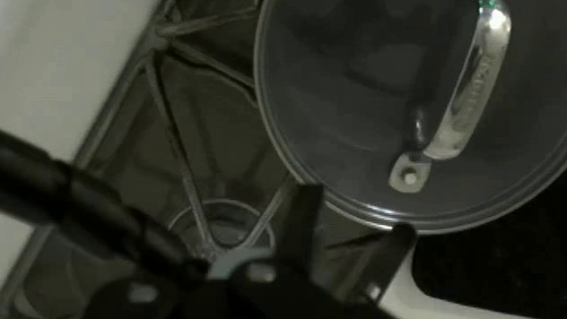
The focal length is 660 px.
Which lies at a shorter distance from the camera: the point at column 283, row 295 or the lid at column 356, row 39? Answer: The point at column 283, row 295.
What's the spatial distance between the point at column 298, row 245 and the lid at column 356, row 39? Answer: Approx. 176 mm.
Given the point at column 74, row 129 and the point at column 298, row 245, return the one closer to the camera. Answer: The point at column 298, row 245.
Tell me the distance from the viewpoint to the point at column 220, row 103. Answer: Approx. 420 mm.
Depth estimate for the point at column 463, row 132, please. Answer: Approx. 260 mm.
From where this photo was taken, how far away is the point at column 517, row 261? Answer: Approx. 464 mm.
